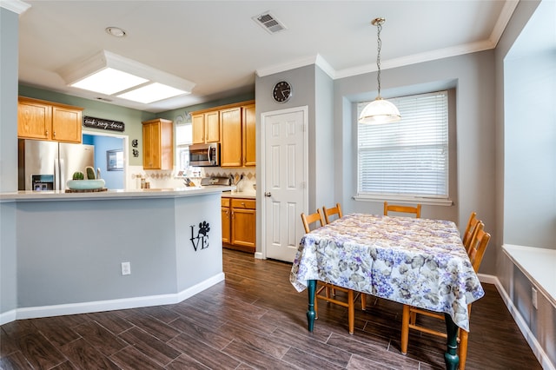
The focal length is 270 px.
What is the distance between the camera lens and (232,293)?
2791 mm

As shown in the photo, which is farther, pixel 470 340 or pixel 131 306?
pixel 131 306

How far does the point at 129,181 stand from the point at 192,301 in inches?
165

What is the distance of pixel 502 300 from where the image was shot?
2594 millimetres

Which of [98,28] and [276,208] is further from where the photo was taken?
[276,208]

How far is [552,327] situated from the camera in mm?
1645

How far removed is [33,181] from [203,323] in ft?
12.3

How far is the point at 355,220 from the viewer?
8.73 feet

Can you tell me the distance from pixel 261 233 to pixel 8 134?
9.47ft

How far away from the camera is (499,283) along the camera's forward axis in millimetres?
2818

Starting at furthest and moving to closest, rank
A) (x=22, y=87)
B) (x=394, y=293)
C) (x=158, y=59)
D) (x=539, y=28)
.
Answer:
(x=22, y=87), (x=158, y=59), (x=539, y=28), (x=394, y=293)

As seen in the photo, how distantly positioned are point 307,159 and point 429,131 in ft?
5.69

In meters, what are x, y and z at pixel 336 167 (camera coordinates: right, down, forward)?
(0.88, -0.27, 3.98)

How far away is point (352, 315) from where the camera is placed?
2061 millimetres

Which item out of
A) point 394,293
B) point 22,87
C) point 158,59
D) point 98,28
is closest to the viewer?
point 394,293

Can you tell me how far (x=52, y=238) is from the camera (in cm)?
229

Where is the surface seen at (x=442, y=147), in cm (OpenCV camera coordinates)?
(220, -51, 354)

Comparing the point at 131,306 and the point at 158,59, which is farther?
the point at 158,59

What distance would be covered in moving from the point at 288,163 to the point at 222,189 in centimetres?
107

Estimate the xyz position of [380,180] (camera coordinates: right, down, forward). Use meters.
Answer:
(1.54, -0.07, 3.97)

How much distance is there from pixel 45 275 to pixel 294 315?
2.19 m

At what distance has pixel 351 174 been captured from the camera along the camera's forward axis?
4.16m

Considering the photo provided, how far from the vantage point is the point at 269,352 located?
186 cm
